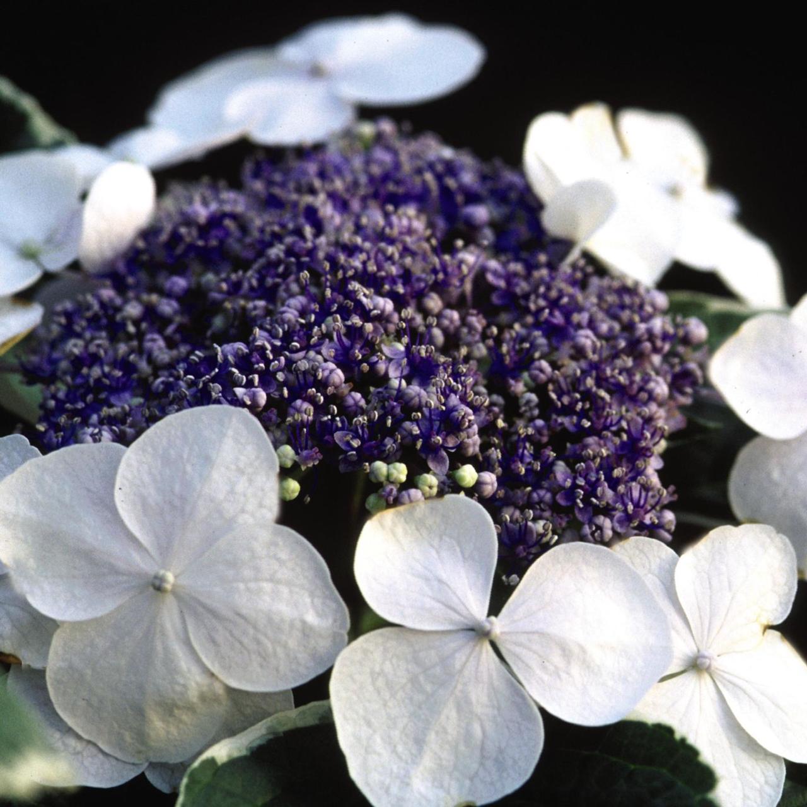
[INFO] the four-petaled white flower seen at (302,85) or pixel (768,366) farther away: The four-petaled white flower seen at (302,85).
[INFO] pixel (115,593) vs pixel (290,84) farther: Pixel (290,84).
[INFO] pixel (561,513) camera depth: 7.2 inches.
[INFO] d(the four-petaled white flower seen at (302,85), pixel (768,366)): 3.5 inches.
